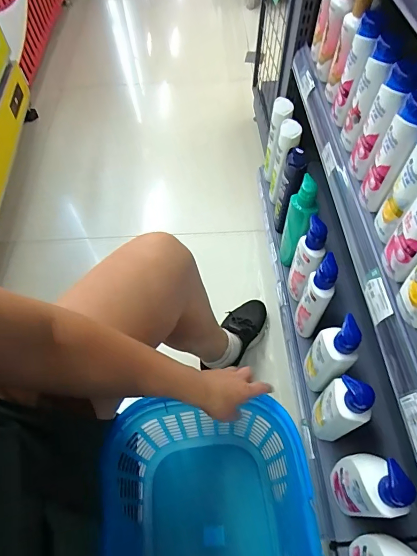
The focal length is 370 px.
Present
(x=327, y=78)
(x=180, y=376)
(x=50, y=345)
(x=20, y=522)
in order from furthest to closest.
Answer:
(x=327, y=78)
(x=180, y=376)
(x=50, y=345)
(x=20, y=522)

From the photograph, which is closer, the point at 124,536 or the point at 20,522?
the point at 20,522

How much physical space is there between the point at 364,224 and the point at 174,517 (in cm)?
66.6

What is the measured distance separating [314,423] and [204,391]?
0.33 m

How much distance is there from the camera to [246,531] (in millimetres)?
714

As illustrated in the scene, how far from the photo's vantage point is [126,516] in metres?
0.61

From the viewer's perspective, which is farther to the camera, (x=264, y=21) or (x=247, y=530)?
(x=264, y=21)

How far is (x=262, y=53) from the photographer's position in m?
1.08

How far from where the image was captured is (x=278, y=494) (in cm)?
71.3

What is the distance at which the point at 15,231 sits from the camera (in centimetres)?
105.5

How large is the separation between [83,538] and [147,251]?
13.07 inches

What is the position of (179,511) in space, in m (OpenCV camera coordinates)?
(-0.059, 0.472, 0.746)

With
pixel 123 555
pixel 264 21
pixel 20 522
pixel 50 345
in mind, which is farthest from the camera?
pixel 264 21

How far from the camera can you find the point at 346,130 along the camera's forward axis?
0.60 meters

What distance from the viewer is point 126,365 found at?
398 mm

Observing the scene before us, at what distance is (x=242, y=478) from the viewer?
741mm

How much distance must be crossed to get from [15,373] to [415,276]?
438 millimetres

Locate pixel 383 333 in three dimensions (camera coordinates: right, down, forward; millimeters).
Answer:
(225, 72, 477)

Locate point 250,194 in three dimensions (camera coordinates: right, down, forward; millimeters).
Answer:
(212, -424, 1873)

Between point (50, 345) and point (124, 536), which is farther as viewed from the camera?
point (124, 536)

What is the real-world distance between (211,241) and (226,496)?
0.69 meters

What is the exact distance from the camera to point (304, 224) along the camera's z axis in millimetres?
748

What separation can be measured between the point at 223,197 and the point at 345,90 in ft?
4.51
